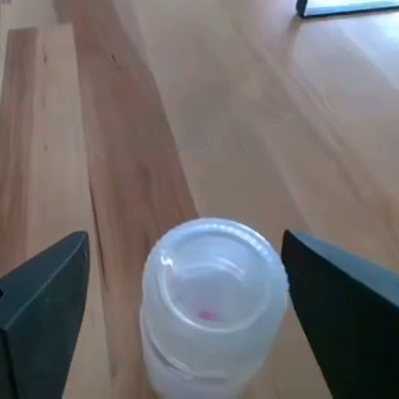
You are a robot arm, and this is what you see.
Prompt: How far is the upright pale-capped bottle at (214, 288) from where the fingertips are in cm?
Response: 2.0

